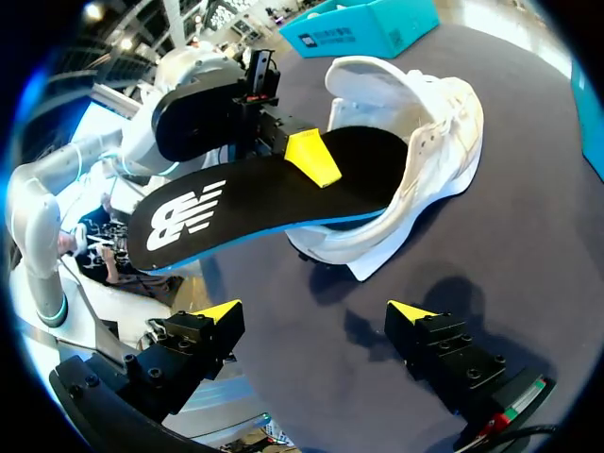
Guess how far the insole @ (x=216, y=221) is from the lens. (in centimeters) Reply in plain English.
Its depth is about 9.4 cm.
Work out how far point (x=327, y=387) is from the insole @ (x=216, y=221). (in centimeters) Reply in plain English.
It's about 23.4 cm.
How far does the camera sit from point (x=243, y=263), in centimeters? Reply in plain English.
Roughly 33.2 cm from the viewpoint.
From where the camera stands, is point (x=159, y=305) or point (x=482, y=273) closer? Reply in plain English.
Point (x=482, y=273) is closer to the camera.
